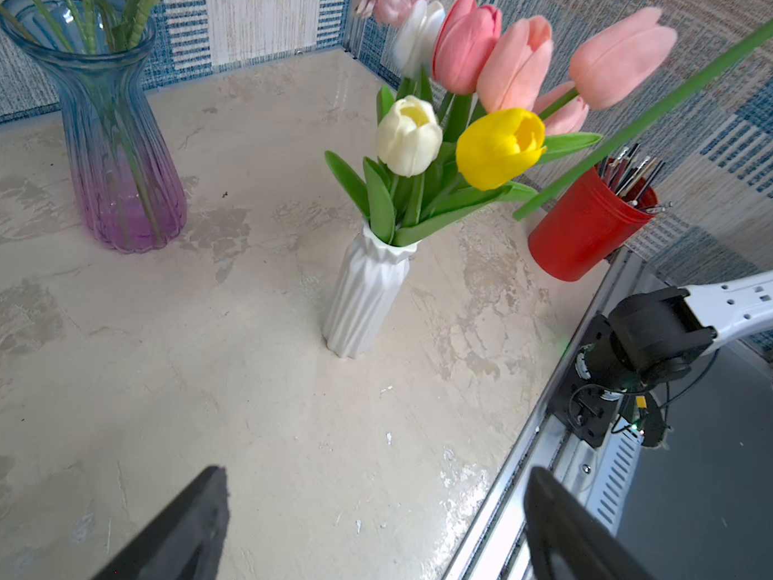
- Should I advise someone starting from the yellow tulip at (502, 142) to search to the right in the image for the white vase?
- no
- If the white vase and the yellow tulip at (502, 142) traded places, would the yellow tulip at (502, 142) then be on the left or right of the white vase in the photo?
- left
